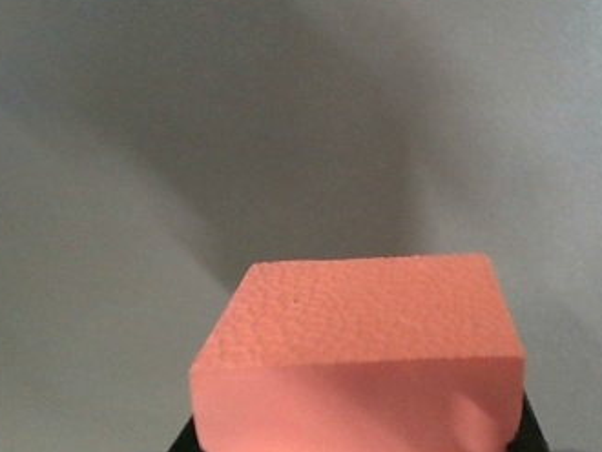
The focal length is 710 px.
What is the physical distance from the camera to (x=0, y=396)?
0.994 ft

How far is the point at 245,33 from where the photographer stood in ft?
0.720

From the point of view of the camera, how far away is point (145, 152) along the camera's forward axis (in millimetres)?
244

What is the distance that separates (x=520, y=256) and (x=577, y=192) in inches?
1.11

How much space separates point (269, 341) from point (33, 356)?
180 mm

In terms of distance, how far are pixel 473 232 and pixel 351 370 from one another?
10.9 centimetres

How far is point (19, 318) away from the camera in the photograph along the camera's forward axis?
11.22 inches

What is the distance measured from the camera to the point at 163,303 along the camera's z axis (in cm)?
26.7

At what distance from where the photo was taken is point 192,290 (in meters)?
0.262

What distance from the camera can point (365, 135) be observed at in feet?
0.730

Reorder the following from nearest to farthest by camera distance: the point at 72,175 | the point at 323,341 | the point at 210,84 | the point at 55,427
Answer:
the point at 323,341
the point at 210,84
the point at 72,175
the point at 55,427

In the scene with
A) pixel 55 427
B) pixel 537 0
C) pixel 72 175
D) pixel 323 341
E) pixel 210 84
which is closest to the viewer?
pixel 323 341

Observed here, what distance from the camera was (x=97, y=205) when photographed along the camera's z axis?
0.843ft

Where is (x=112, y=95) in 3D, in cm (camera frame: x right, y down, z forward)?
(-6.1, -4.3, 23.9)

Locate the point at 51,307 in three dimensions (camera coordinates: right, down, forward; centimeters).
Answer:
(-8.9, 2.9, 27.9)

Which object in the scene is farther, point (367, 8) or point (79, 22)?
point (79, 22)

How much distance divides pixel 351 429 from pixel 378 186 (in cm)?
10.9

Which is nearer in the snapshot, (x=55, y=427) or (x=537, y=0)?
(x=537, y=0)

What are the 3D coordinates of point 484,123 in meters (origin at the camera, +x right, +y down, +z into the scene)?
(0.056, -0.032, 0.211)

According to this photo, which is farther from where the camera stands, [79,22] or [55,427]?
[55,427]

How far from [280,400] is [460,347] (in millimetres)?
34

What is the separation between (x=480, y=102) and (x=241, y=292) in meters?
0.097

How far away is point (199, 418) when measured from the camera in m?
0.136
